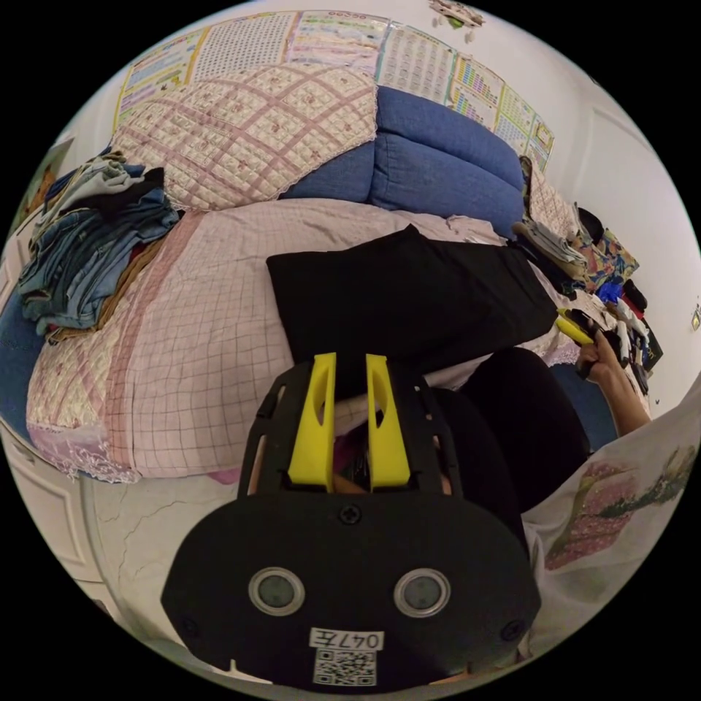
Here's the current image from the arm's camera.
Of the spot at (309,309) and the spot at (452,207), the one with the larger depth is the spot at (452,207).
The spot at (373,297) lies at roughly 73.0 cm from the camera.
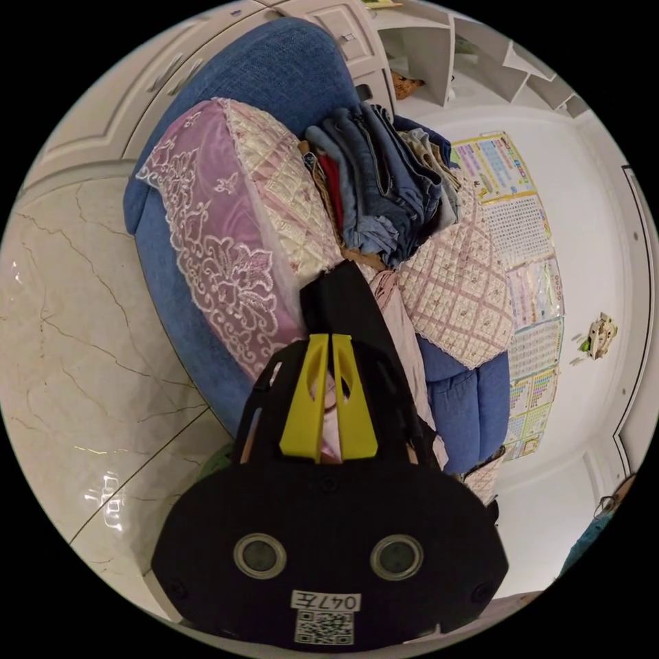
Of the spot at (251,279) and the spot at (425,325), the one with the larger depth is the spot at (425,325).
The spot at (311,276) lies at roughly 69.5 cm from the camera.
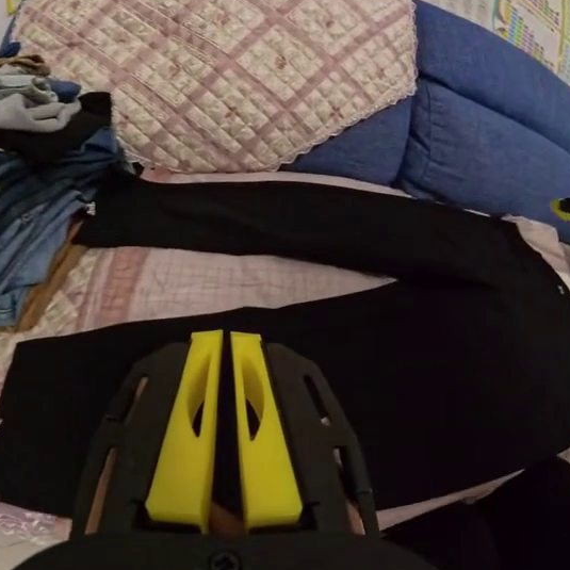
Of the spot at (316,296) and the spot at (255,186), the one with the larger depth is the spot at (255,186).
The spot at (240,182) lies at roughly 162.6 cm from the camera.
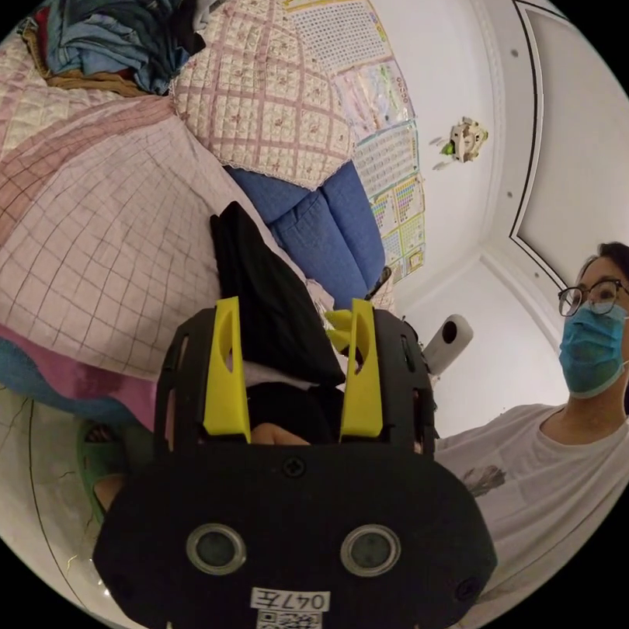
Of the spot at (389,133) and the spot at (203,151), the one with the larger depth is the spot at (389,133).
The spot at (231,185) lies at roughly 159.7 cm from the camera.
